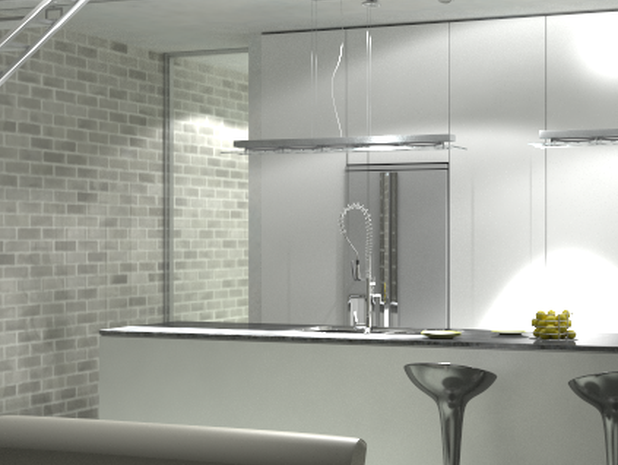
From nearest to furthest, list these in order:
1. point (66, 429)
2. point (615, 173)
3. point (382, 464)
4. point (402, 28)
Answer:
1. point (66, 429)
2. point (382, 464)
3. point (615, 173)
4. point (402, 28)

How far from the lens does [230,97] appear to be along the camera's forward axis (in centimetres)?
1020

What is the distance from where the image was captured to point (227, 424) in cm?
731

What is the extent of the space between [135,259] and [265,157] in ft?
4.80

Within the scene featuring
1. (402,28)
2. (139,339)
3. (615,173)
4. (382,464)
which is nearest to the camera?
(382,464)

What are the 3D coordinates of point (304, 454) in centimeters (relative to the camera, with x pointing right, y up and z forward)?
(-2, -90, 527)

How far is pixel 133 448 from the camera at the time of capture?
559cm

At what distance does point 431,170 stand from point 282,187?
1.15 metres

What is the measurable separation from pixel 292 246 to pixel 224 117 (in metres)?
1.50

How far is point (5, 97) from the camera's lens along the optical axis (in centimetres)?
864

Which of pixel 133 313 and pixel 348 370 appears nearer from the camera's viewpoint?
pixel 348 370

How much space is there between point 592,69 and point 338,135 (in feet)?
6.04

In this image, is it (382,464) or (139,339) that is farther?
(139,339)

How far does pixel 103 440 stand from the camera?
5.66m

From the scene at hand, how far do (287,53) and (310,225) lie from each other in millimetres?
1245

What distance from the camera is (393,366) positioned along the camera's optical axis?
22.6ft

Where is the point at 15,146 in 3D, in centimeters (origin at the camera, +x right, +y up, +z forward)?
(-195, 57, 874)

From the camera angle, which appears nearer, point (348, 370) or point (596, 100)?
point (348, 370)

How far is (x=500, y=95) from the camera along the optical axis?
8.61m

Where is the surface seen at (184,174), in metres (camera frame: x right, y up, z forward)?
(-0.98, 0.46, 10.37)

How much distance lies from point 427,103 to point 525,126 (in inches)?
28.1

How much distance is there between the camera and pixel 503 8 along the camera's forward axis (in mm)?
8306

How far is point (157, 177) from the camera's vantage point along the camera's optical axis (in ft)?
34.0
